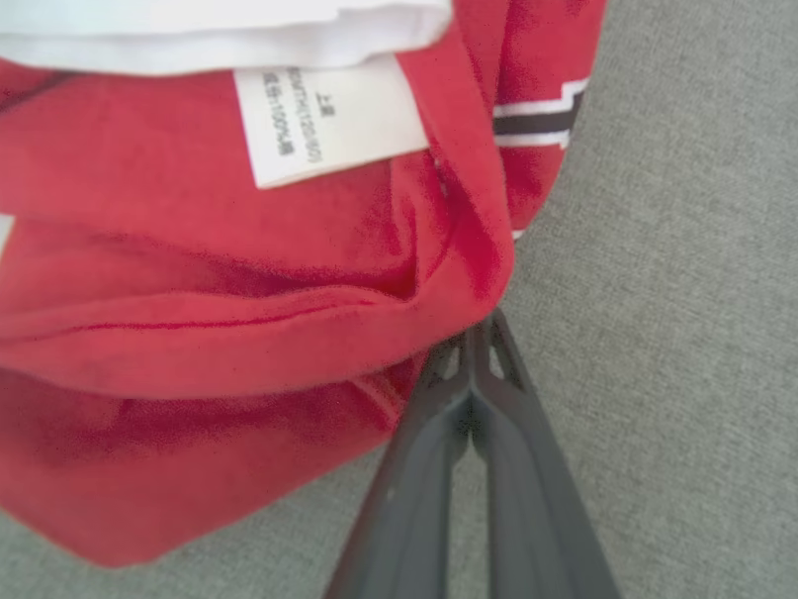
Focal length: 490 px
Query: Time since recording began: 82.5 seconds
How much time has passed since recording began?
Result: 82.5 seconds
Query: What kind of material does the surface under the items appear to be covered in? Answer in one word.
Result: Fabric
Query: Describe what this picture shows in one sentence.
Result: A dark gripper reaches toward the edge of a crumpled red garment with white trim and a white label, lying on a grey fabric surface.
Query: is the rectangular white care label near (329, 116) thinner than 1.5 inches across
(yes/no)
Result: yes
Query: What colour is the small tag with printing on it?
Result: White with dark print
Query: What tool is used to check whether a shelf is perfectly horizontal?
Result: A spirit level
